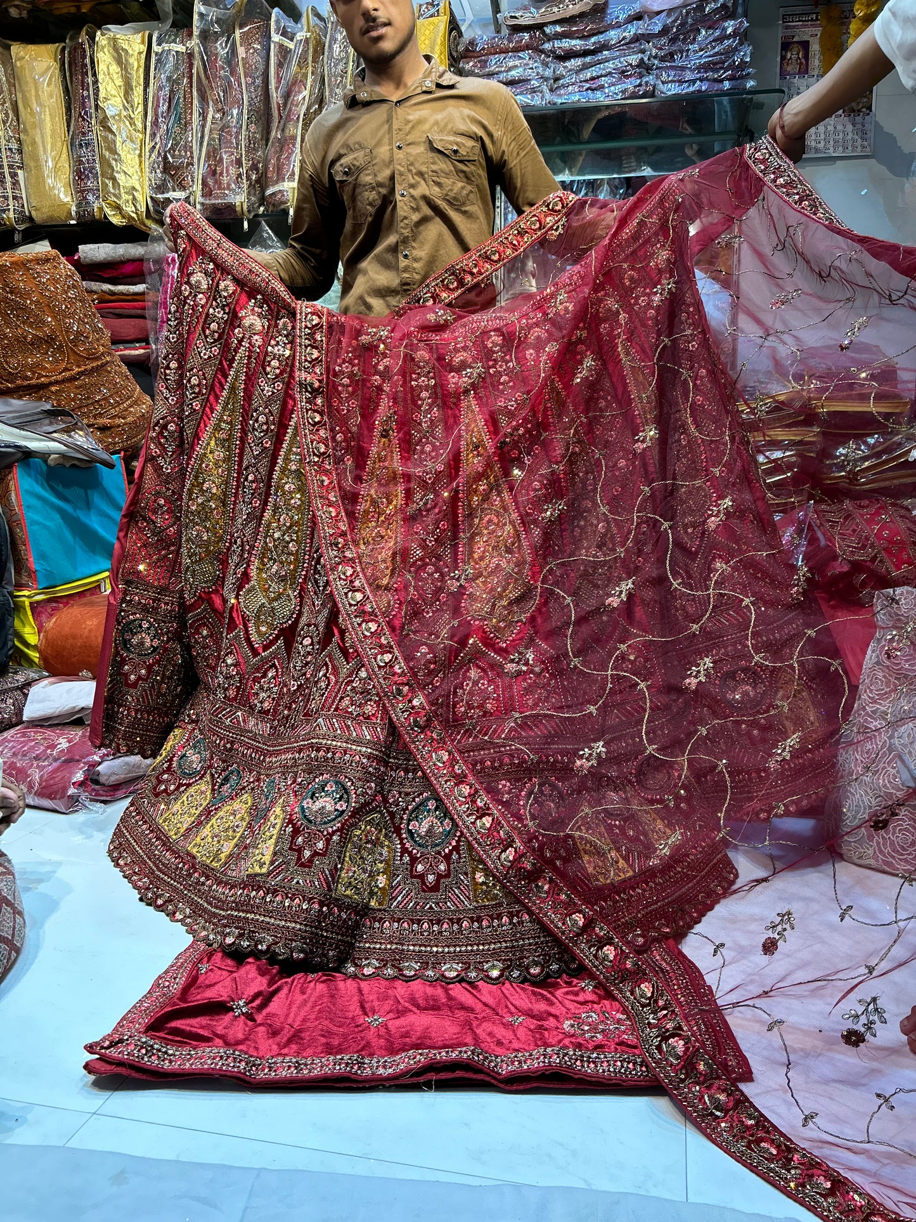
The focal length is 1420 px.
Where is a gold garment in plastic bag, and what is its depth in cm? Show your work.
Location: (122, 125)
Edges: (120, 34), (125, 222)
Span in the image = sqrt((125 - 120)**2 + (222 - 34)**2) = 188 px
Real span ~ 49.3 cm
Depth = focal length * real span / span in the image = 1420 * 49.3 / 188 = 372.4 cm
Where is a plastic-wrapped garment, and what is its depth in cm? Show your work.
Location: (253, 100)
Edges: (250, 0), (253, 215)
Span in the image = sqrt((253 - 250)**2 + (215 - 0)**2) = 215 px
Real span ~ 53.9 cm
Depth = focal length * real span / span in the image = 1420 * 53.9 / 215 = 356.0 cm
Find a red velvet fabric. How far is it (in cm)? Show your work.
Location: (370, 1027)
Edges: (87, 1046), (634, 1037)
Span in the image = sqrt((634 - 87)**2 + (1046 - 1037)**2) = 547 px
Real span ~ 71.8 cm
Depth = focal length * real span / span in the image = 1420 * 71.8 / 547 = 186.4 cm
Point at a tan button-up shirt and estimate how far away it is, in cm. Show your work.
Location: (404, 187)
Edges: (280, 278), (516, 104)
Span in the image = sqrt((516 - 280)**2 + (278 - 104)**2) = 293 px
Real span ~ 49.2 cm
Depth = focal length * real span / span in the image = 1420 * 49.2 / 293 = 238.4 cm
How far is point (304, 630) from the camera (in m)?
2.202
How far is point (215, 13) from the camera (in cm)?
361.1
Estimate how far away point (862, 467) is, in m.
2.010
